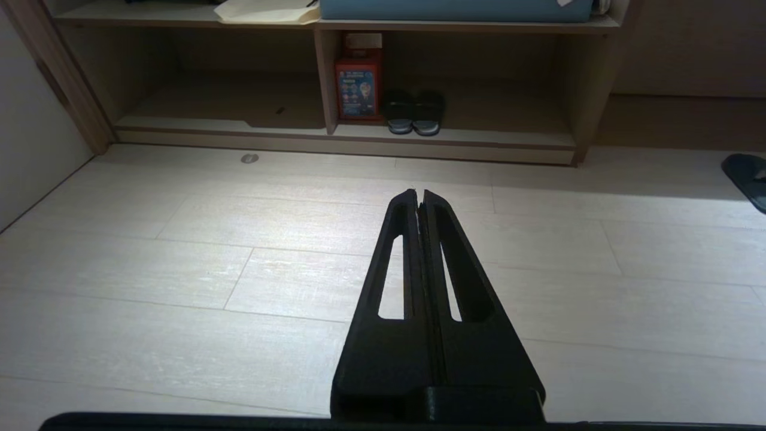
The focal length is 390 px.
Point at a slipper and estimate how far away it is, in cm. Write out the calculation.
Position in the image: (397, 99)
Edges: (382, 111), (413, 111)
Apparent size = 413 − 382 = 31 px
Physical size ≈ 10.6 cm
Distance = focal length × physical size ÷ apparent size = 390 × 10.6 ÷ 31 = 133.4 cm
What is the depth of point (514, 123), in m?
1.31
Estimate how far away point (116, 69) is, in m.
1.36
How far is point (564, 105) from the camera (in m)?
1.34
